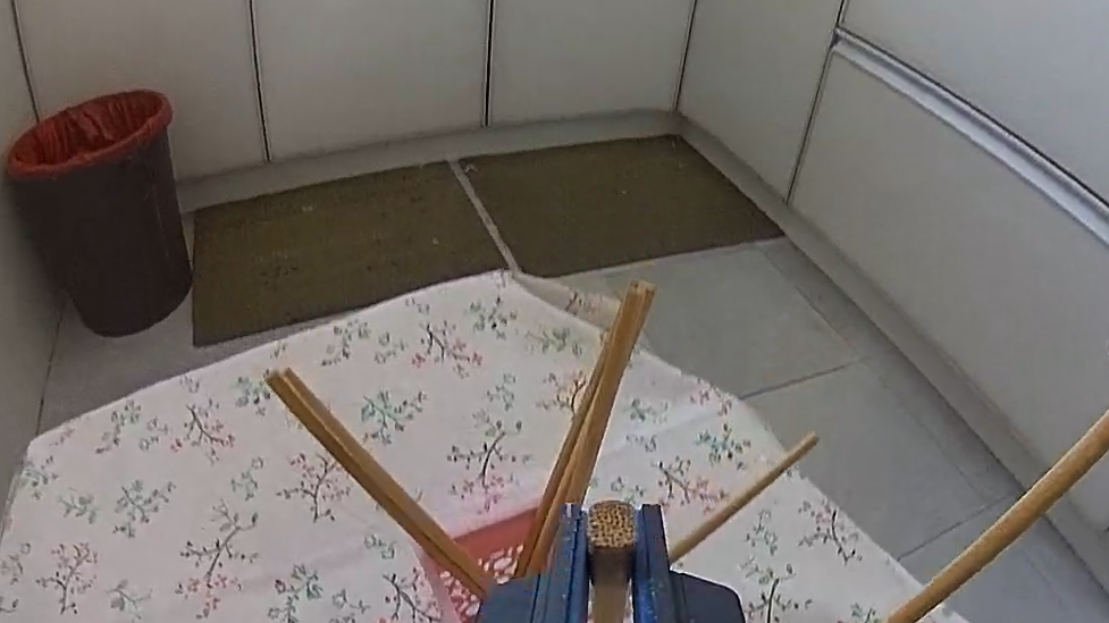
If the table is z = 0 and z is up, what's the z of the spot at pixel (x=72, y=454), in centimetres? Around 0.0 centimeters.
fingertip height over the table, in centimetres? Around 28.0 centimeters.
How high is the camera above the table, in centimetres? Around 39.5 centimeters.
